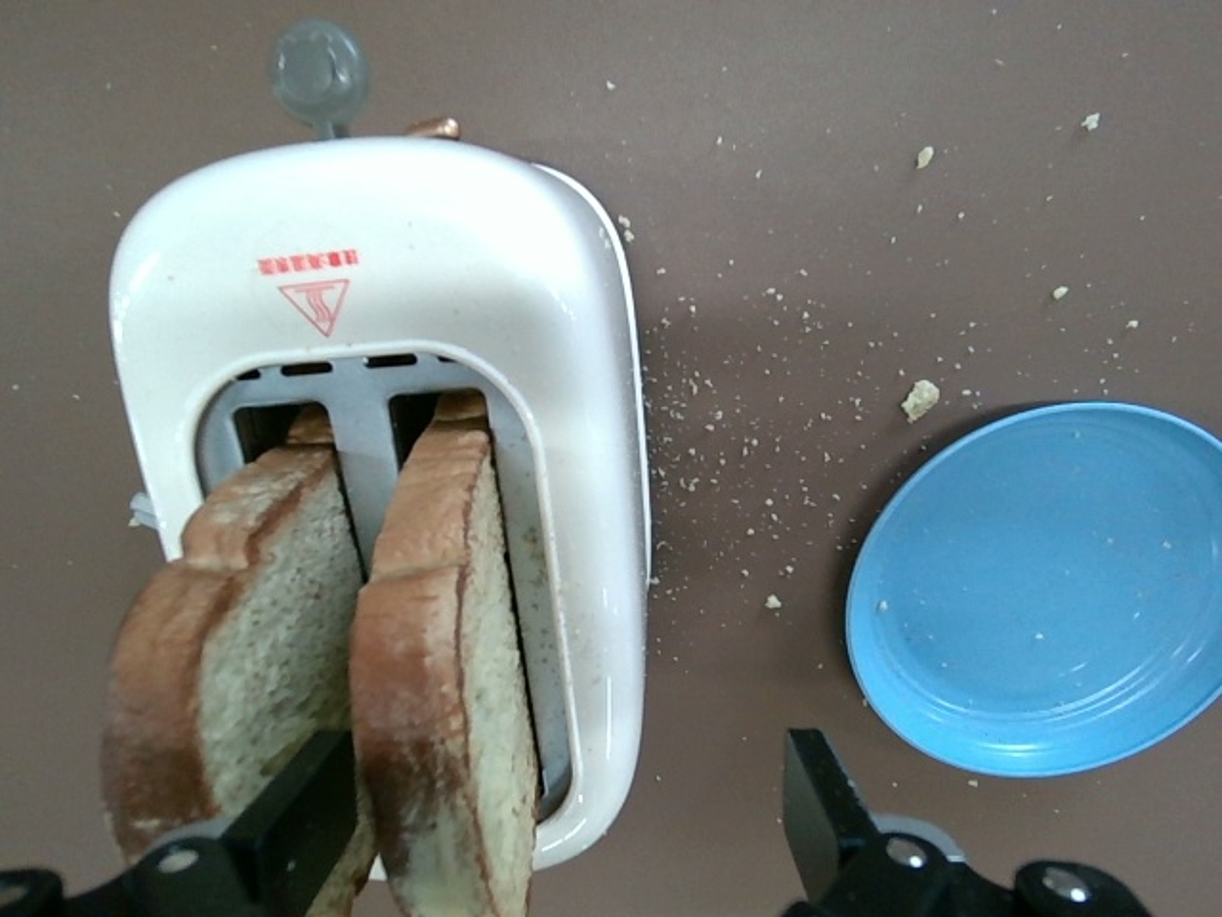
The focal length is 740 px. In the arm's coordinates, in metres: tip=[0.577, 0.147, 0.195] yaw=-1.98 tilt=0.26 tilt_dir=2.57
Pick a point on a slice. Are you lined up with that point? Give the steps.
Slice: pixel (443, 734)
Where the gripper would land: (585, 644)
Gap right in the picture ~ -0.017 m
Gap up in the picture ~ 0.030 m, ignoring height (the point only appears below the landing spot because of the viewpoint)
Picture right, in the arm's axes = (cos(yaw), sin(yaw)) = (cos(-1.98), sin(-1.98)) = (-0.398, -0.917)
Picture up, in the arm's axes = (-sin(yaw), cos(yaw)) = (0.917, -0.398)
Move = gap right * picture right + gap up * picture up = -0.017 * (-0.398, -0.917) + 0.030 * (0.917, -0.398) = (0.034, 0.004) m
Goal = tip + move = (0.577, 0.147) + (0.034, 0.004) = (0.611, 0.151) m
Distance to move = sqrt(0.034**2 + 0.004**2) = 0.034 m
Lined up (within 0.02 m)? 0.034 >= 0.02, so no
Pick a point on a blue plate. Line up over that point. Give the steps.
Blue plate: pixel (1037, 583)
Where the gripper would land: (585, 644)
Gap right in the picture ~ 0.209 m
Gap up in the picture ~ -0.067 m, ignoring height (the point only appears above the landing spot because of the viewpoint)
Picture right, in the arm's axes = (cos(yaw), sin(yaw)) = (cos(-1.98), sin(-1.98)) = (-0.398, -0.917)
Picture up, in the arm's axes = (-sin(yaw), cos(yaw)) = (0.917, -0.398)
Move = gap right * picture right + gap up * picture up = 0.209 * (-0.398, -0.917) + (-0.067) * (0.917, -0.398) = (-0.145, -0.165) m
Goal = tip + move = (0.577, 0.147) + (-0.145, -0.165) = (0.432, -0.018) m
Distance to move = sqrt((-0.145)**2 + (-0.165)**2) = 0.220 m
Lined up before moving (within 0.02 m)? 0.220 >= 0.02, so no
